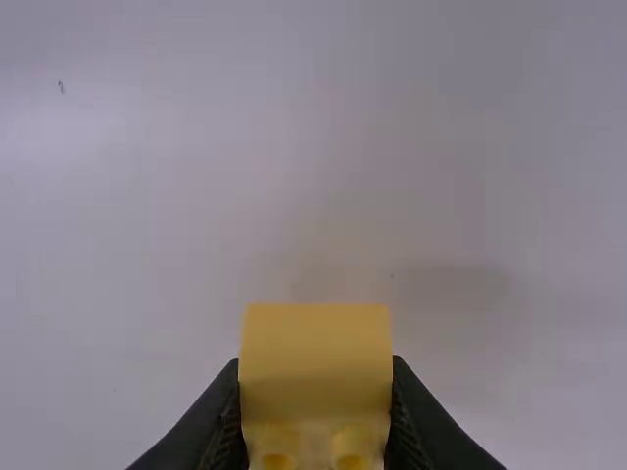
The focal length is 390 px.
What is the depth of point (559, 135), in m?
0.099
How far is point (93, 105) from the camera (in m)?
0.115
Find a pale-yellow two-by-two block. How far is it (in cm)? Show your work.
Location: (316, 359)
Opposite edges: (240, 386), (391, 386)
Size in the image = 391 - 240 = 151 px
Physical size ≈ 3.2 cm
Depth = focal length * physical size / size in the image = 390 * 3.2 / 151 = 8.3 cm
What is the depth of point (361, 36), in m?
0.098
